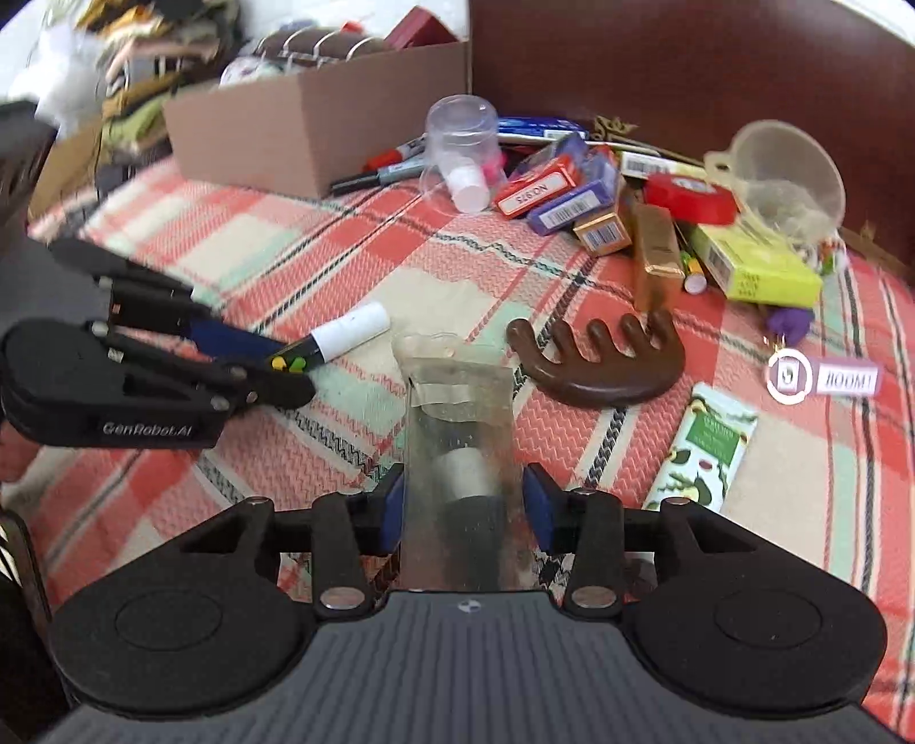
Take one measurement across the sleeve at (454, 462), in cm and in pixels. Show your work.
Actual size ~ 3.4 cm
Edges: (404, 464), (515, 461)
Apparent size = sqrt((515 - 404)**2 + (464 - 461)**2) = 111 px
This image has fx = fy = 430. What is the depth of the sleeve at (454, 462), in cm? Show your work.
Distance from the camera = focal length * actual size / apparent size = 430 * 3.4 / 111 = 13.2 cm
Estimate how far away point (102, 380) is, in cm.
9.6
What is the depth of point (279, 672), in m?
0.04
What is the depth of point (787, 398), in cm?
18.4
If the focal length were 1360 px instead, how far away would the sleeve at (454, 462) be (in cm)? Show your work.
Distance from the camera = focal length * actual size / apparent size = 1360 * 3.4 / 111 = 41.7 cm
